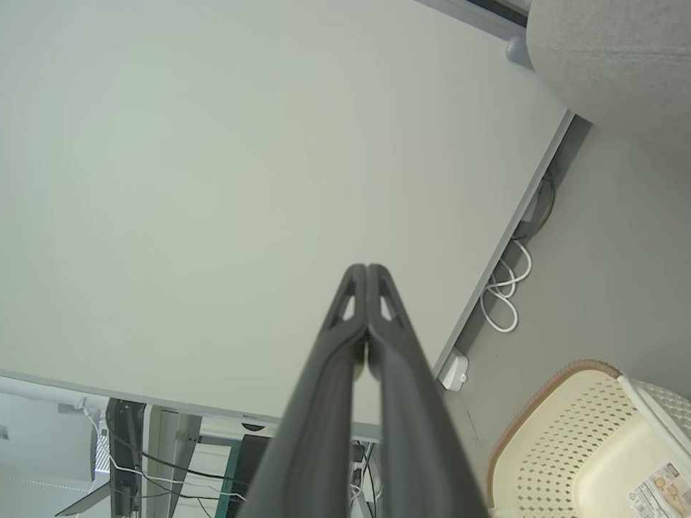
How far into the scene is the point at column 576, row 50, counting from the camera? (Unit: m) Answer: Estimated at 0.265 m.
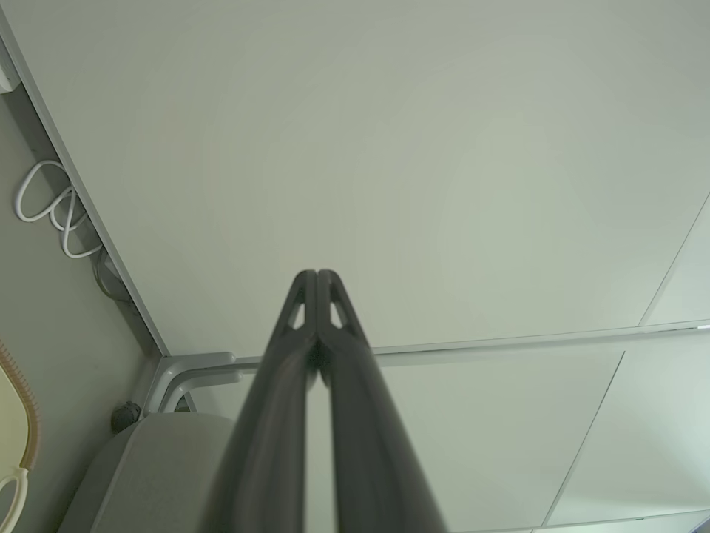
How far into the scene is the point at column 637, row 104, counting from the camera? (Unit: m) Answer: Estimated at 0.605 m.
